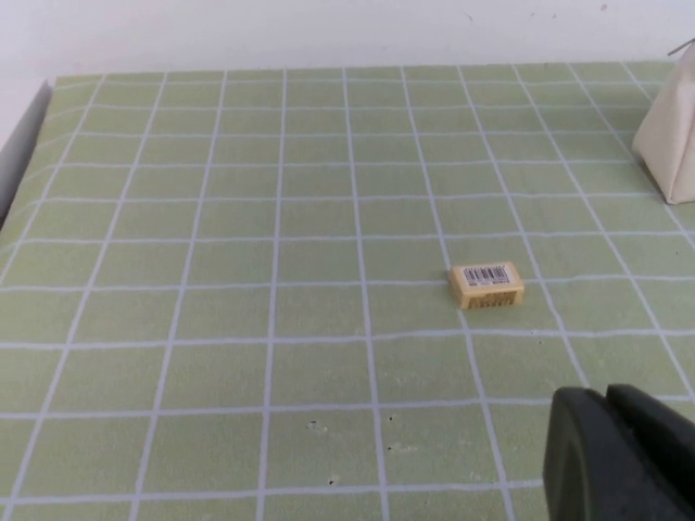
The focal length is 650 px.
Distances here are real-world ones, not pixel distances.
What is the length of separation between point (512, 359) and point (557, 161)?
7.55 inches

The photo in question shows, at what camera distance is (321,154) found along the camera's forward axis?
455 millimetres

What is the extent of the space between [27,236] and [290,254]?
6.03 inches

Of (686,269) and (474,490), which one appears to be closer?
(474,490)

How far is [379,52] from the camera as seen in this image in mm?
567

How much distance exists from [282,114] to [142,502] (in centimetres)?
31.8

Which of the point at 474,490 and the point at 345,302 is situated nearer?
the point at 474,490

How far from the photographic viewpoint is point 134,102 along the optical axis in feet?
1.659

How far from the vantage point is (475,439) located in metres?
0.281

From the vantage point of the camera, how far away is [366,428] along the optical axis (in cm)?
28.5

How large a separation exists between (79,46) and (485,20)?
0.338 m

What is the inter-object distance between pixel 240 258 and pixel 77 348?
0.098 metres

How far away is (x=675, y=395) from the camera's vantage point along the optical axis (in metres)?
0.300

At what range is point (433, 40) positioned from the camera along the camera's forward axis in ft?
1.850

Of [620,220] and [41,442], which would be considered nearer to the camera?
[41,442]

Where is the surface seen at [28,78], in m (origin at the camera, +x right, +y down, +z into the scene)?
(-0.262, -0.159, 0.551)

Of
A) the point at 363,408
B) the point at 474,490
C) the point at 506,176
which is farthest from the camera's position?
the point at 506,176

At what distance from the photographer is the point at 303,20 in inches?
21.47

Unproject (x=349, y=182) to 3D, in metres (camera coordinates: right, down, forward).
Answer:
(0.004, -0.057, 0.429)

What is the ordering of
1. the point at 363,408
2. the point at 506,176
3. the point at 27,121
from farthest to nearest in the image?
the point at 27,121 → the point at 506,176 → the point at 363,408

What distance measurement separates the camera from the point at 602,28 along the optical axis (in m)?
0.569

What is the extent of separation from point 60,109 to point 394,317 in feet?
1.072

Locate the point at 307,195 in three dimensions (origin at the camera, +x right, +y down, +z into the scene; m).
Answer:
(-0.023, -0.047, 0.418)
